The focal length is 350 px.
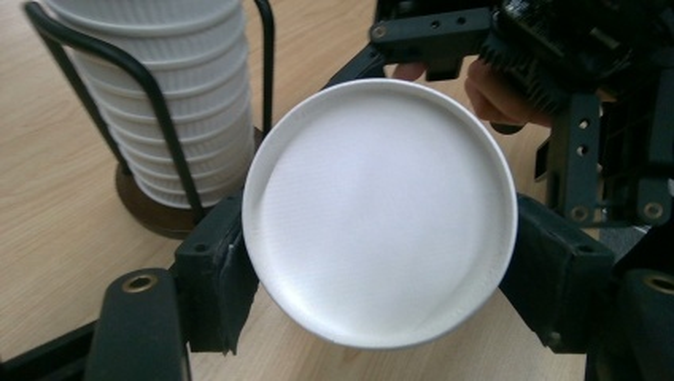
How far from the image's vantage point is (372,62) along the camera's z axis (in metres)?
0.14

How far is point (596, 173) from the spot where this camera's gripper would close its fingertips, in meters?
0.08

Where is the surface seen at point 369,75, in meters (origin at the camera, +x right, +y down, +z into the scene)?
(0.014, -0.046, 0.140)

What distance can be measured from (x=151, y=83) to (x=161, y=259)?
118 millimetres

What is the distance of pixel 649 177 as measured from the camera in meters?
0.12

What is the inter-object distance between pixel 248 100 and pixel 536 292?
0.548 feet

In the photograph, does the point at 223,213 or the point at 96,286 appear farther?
the point at 96,286

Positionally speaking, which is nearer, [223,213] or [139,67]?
[223,213]

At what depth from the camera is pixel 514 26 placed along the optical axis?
4.90 inches

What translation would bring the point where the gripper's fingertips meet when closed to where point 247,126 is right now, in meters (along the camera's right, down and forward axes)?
(-0.063, -0.044, 0.089)

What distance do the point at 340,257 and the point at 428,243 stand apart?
0.02m

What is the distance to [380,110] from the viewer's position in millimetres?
75

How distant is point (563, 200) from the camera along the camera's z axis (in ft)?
0.39

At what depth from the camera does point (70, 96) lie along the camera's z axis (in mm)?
271

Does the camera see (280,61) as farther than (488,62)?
Yes

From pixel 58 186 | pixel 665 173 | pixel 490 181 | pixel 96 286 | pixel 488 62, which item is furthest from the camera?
pixel 58 186

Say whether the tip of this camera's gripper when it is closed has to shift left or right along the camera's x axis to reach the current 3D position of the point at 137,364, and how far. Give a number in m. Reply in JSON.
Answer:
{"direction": "left", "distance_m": 0.039}

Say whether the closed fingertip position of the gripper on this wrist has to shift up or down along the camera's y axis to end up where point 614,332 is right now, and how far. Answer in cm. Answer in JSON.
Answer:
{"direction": "down", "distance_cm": 2.0}

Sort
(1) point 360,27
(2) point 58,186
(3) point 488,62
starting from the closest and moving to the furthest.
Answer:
(3) point 488,62 → (2) point 58,186 → (1) point 360,27

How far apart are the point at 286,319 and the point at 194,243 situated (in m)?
0.14

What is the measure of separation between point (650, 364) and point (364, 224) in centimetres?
5.1

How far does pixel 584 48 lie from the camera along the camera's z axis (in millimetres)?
116

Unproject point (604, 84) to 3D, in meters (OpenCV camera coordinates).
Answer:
(0.097, -0.038, 0.123)

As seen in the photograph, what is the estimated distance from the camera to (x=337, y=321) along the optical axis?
0.08 m

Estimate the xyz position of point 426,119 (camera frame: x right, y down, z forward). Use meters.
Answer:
(0.020, -0.015, 0.074)

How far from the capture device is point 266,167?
0.08m

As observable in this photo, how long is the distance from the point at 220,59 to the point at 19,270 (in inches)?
6.54
